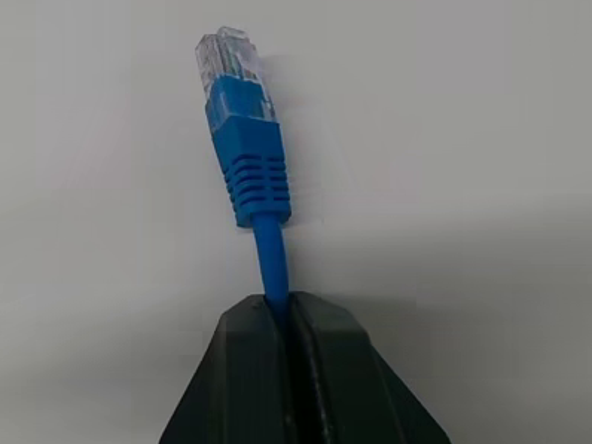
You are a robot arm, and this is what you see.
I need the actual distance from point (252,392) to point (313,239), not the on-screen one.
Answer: 4.6 cm
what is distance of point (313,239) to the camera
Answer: 10.9 cm
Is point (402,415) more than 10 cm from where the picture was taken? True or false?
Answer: false
